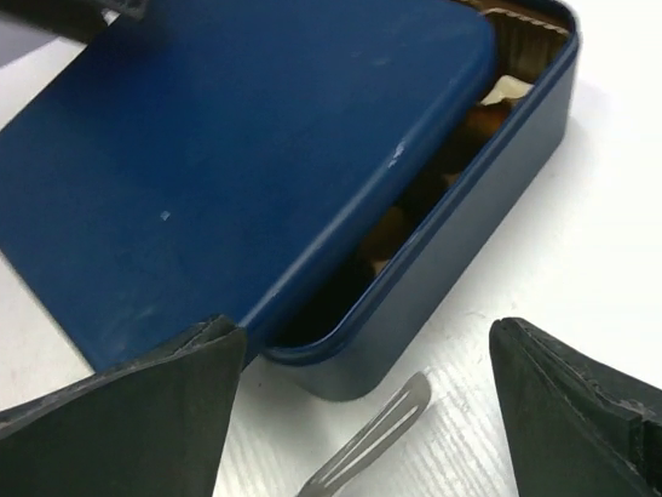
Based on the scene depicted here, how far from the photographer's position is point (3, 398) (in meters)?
0.26

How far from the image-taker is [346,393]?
20.4 centimetres

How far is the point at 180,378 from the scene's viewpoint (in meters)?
0.11

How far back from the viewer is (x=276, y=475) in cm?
20.7

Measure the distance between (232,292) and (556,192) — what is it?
15.4 centimetres

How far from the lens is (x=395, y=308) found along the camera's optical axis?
0.19 meters

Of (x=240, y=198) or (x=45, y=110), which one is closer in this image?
(x=240, y=198)

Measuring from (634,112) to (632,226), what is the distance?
6.4cm

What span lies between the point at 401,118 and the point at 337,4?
71mm

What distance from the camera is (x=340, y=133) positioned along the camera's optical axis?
0.605ft

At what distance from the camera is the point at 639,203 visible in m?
0.22

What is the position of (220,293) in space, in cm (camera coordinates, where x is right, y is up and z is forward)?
(-3.5, -1.5, 17.2)

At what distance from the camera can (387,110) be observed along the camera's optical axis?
0.18 metres

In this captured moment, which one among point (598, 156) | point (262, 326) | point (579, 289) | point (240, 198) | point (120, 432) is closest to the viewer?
point (120, 432)

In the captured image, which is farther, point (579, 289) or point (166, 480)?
point (579, 289)

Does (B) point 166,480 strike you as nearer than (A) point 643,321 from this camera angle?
Yes

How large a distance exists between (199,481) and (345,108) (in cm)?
12.9

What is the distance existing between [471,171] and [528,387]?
3.59 inches

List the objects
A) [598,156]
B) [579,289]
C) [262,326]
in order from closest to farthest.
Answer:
[262,326] → [579,289] → [598,156]

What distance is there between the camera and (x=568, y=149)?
0.796ft

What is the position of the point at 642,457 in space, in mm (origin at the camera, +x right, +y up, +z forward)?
(41, -27, 64)

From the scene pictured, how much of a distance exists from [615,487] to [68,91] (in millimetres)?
265

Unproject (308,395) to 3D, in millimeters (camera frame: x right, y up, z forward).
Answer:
(-9, -61, 219)
